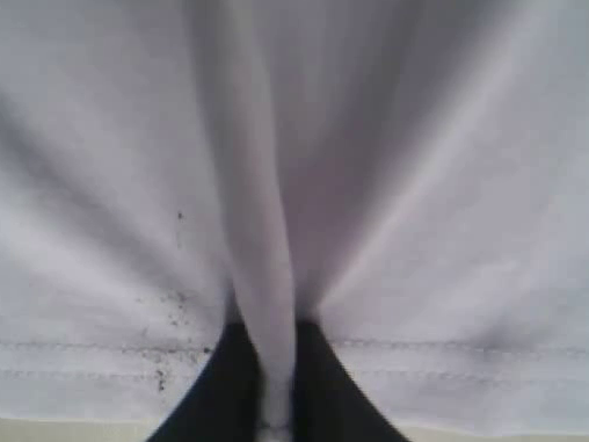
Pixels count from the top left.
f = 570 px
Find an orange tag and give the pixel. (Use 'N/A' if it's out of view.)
N/A
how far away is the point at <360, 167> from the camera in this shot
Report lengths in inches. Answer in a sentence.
The point at <360, 167> sits 4.0 inches from the camera.
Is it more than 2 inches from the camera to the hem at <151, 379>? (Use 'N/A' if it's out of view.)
yes
